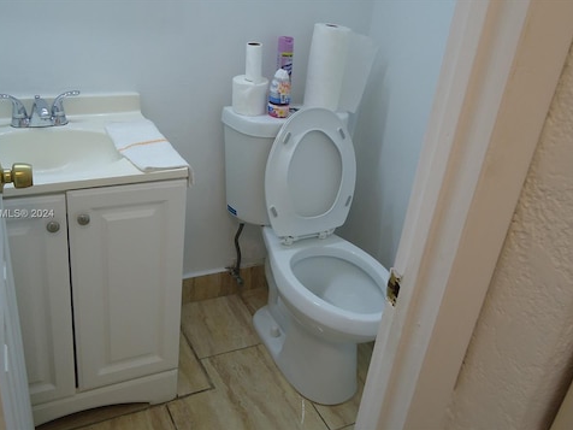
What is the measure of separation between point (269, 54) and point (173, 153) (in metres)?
0.64

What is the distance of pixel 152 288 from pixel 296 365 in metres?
0.60

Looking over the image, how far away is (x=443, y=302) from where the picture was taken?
25.7 inches

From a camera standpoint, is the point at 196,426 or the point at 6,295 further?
the point at 196,426

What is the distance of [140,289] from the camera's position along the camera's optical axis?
1469mm

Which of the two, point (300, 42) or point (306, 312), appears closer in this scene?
point (306, 312)

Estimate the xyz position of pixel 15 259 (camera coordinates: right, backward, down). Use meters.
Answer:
(-0.65, -1.27, 0.11)

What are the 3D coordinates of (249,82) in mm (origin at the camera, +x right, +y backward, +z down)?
(-117, -1691, -423)

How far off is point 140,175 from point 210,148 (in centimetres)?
62

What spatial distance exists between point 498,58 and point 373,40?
4.85 ft

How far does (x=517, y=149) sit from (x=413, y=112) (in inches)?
50.7

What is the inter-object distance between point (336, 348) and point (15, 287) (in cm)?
96

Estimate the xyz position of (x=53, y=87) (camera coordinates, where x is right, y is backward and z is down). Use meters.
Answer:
(-0.70, -1.58, -0.38)

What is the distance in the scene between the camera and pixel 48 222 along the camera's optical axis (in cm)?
126

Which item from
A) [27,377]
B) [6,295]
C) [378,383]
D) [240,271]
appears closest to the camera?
[378,383]

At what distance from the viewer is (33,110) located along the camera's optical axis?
1518 mm

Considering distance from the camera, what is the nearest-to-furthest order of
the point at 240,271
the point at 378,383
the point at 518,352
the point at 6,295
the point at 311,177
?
1. the point at 518,352
2. the point at 378,383
3. the point at 6,295
4. the point at 311,177
5. the point at 240,271

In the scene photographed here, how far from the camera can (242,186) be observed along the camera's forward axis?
5.94 ft

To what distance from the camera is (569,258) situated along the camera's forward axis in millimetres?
561

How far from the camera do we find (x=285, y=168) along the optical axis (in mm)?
1682

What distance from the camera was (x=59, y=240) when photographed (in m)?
1.30

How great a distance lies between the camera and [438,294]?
0.65m

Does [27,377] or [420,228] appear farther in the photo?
[27,377]
